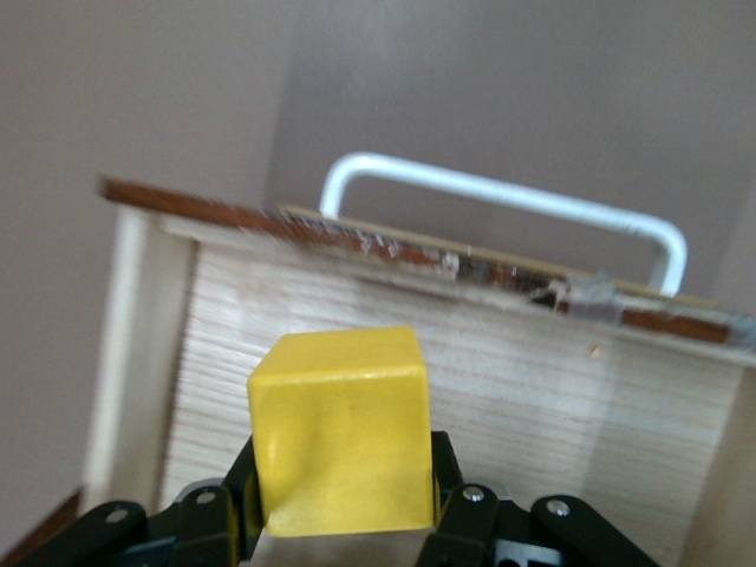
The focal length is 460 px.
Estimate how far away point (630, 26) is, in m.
0.319
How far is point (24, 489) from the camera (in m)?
0.414
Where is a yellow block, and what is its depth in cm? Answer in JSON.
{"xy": [339, 408], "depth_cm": 12.6}
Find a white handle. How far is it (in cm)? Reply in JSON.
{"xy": [352, 165], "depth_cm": 20.8}
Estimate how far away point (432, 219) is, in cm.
35.2
